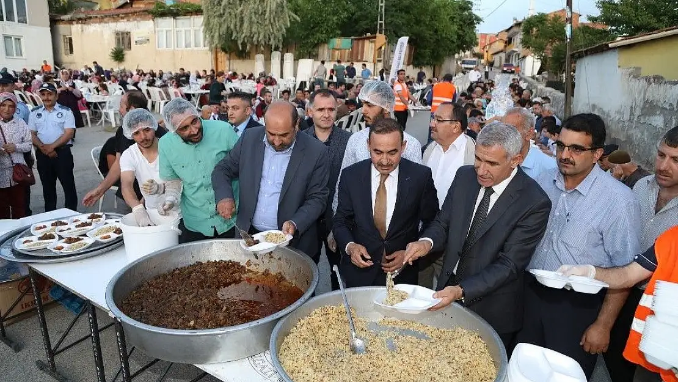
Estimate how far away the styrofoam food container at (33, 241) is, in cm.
265.4
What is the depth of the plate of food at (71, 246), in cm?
262.9
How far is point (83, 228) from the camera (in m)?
2.97
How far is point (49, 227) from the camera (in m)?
3.00
